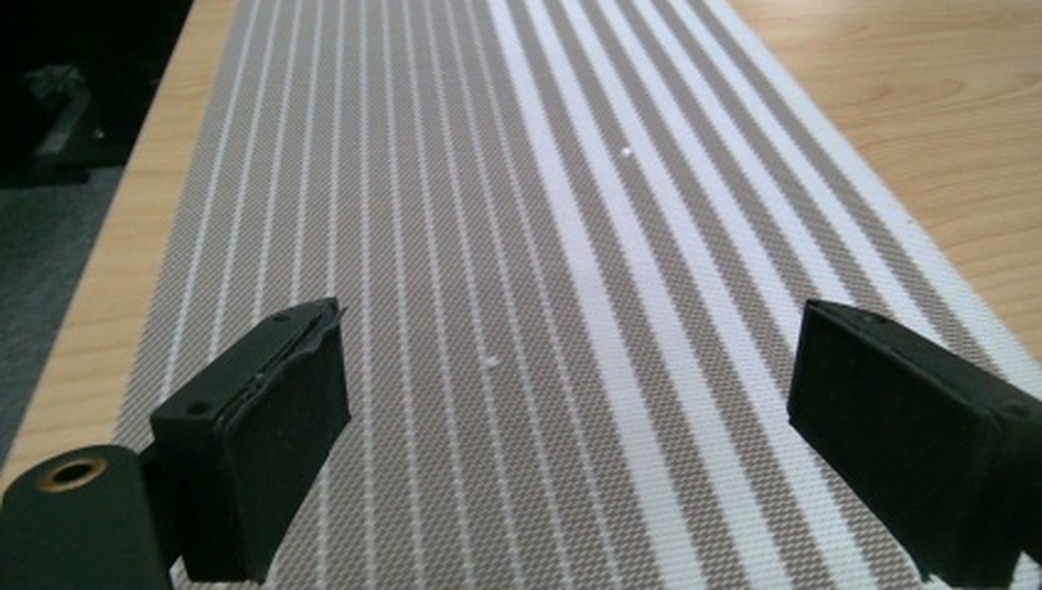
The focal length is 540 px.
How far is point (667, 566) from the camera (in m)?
0.142
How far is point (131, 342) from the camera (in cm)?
17.9
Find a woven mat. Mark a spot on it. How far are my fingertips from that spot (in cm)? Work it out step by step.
Where the fingertips would meet: at (566, 330), depth ≈ 11.4 cm
Woven mat: at (517, 247), depth ≈ 20.7 cm
Ahead = object depth − fingertip depth = 20.7 − 11.4 = 9.3 cm
Right of the fingertips ≈ -1.1 cm
Down from the fingertips ≈ -2.6 cm
Distance = √(ahead² + right² + down²) = √(9.3² + (-1.1)² + (-2.6)²) = 9.7 cm
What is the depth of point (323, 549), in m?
0.142
